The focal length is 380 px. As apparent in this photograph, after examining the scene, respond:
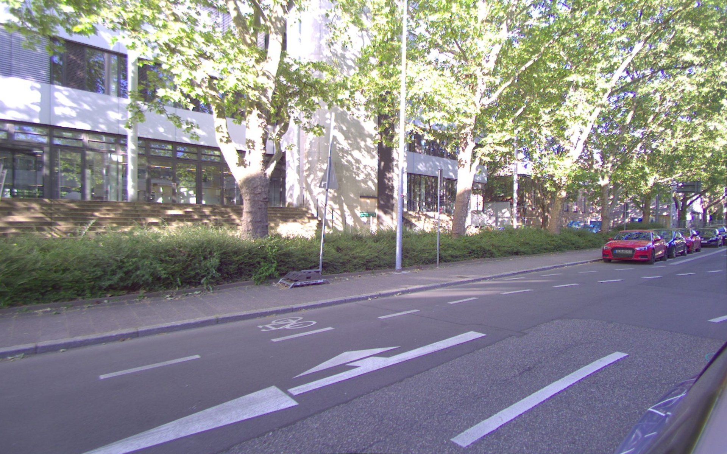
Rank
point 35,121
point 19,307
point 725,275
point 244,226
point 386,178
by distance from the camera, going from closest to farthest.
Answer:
point 19,307 < point 244,226 < point 725,275 < point 35,121 < point 386,178

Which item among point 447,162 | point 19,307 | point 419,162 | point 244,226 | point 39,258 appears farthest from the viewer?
point 447,162

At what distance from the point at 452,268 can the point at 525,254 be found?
628 cm

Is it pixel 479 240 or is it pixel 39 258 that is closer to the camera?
pixel 39 258

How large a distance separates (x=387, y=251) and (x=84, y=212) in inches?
412

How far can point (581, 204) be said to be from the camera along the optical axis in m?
60.7

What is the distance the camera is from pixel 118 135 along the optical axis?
18.0 metres

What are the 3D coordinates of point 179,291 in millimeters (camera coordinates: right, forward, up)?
(-3588, 7542, -1325)

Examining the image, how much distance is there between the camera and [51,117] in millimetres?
16247

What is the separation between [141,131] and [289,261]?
13.8 metres

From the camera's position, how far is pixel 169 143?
19926 millimetres

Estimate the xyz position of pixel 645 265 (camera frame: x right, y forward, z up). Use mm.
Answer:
(10903, 14314, -1564)

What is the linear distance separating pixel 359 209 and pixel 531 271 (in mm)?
10409

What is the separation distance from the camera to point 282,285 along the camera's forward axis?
337 inches

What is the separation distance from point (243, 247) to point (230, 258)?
0.36m

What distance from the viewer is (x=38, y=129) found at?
19674 millimetres

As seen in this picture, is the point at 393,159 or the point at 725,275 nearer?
the point at 725,275

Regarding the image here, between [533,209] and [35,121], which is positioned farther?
[533,209]

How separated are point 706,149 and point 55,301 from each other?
43.2m

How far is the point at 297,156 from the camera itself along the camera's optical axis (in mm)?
19581

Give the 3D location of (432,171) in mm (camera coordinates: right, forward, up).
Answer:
(6475, 32683, 4295)

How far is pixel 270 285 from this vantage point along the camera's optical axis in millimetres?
8524

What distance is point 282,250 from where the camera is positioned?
9169 mm
